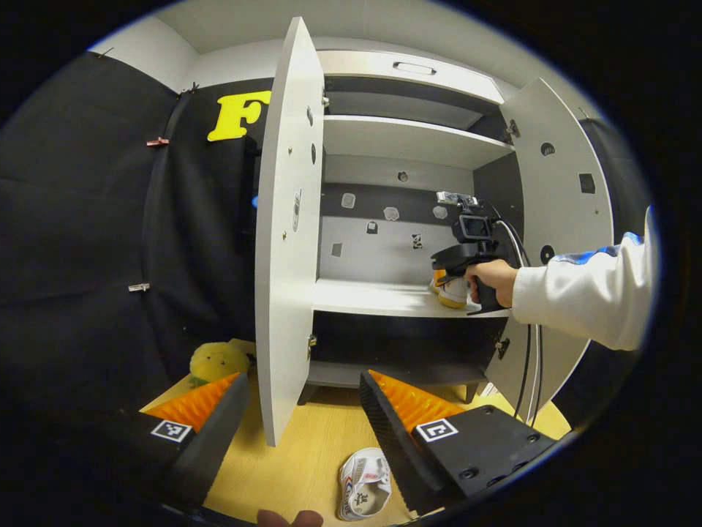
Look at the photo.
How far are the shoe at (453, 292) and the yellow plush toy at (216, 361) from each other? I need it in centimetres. I'd say 63.5 cm.
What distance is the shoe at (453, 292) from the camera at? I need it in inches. It's 18.4 in away.
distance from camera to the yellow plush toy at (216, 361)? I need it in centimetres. Maybe 52.0 cm.
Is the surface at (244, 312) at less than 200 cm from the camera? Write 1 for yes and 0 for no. 1
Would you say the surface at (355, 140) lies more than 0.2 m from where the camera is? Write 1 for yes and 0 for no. 1
